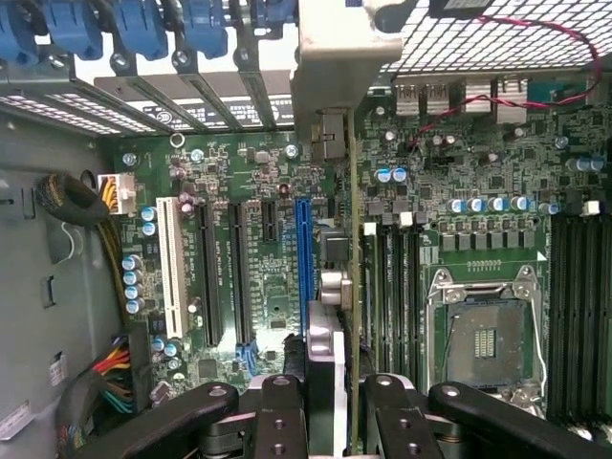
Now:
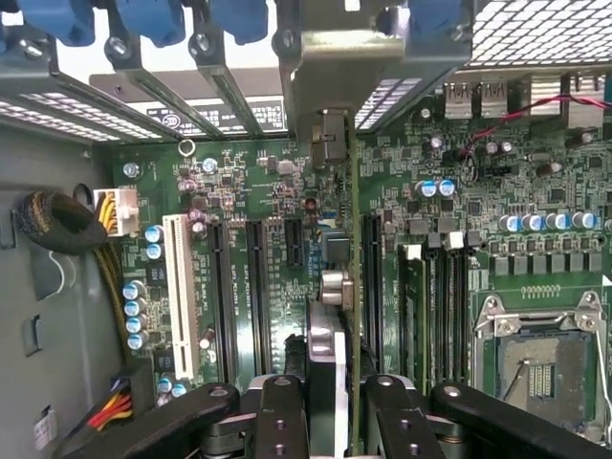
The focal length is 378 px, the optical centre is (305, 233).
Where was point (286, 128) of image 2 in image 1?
[262, 123]
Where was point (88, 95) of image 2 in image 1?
[95, 95]
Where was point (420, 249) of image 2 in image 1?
[375, 226]
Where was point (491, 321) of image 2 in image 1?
[441, 291]
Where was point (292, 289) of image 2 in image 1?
[268, 262]
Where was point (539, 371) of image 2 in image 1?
[484, 335]
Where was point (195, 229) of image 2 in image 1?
[184, 209]
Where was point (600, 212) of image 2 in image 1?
[534, 197]
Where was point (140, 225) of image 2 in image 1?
[137, 206]
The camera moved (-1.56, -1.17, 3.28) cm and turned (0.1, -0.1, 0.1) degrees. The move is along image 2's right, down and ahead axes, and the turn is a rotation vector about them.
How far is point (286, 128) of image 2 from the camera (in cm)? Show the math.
In image 1: (262, 123)
Lens distortion: small
Without the rotation = (262, 123) rotated by (-0.1, 0.1, -0.1) degrees = (262, 124)
Disparity in x = 262 - 286 = -24 px
Pixels from centre = 262 - 305 = -43 px
Depth = (focal length × move right - pixels from centre × move ahead) / disparity = (378 × (-1.56) - (-43) × 3.28) / (-24) = (-589.68 - (-141.04)) / (-24) = -448.64 / (-24) = 18.7 cm
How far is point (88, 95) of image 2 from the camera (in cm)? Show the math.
In image 1: (95, 95)
Lens distortion: small
Without the rotation = (95, 95) rotated by (-0.1, 0.1, -0.1) degrees = (96, 96)
Disparity in x = 96 - 88 = 8 px, too small to triangulate
Depth by eye ≈ 11.1 cm
